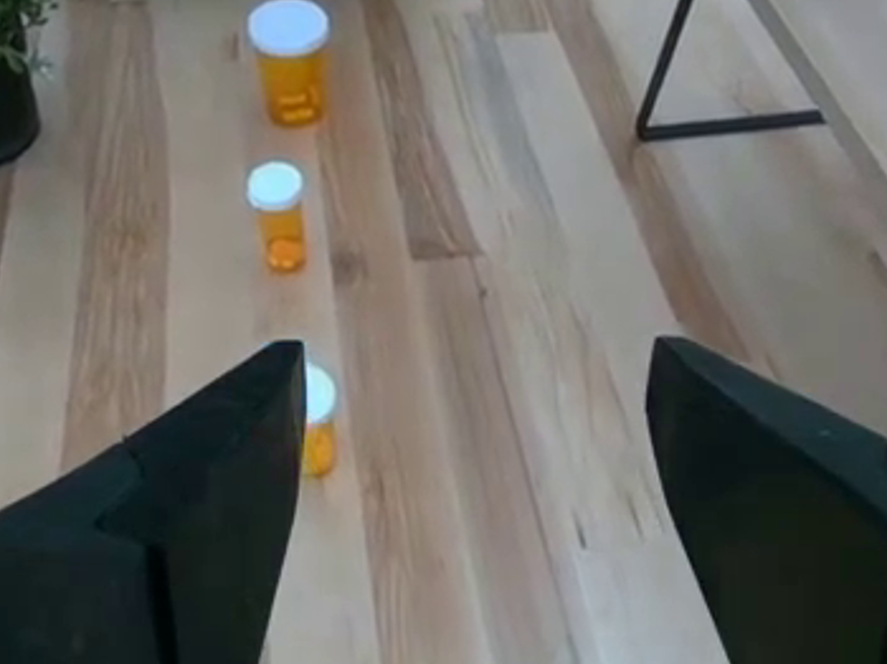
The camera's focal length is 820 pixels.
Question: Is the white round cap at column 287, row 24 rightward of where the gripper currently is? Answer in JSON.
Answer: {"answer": false}

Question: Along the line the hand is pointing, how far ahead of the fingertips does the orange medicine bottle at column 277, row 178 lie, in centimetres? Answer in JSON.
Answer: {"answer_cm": 29.1}

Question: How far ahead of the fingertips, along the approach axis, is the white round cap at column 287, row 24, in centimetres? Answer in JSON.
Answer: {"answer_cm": 38.9}

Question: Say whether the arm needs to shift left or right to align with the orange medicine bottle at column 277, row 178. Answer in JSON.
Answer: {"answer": "left"}

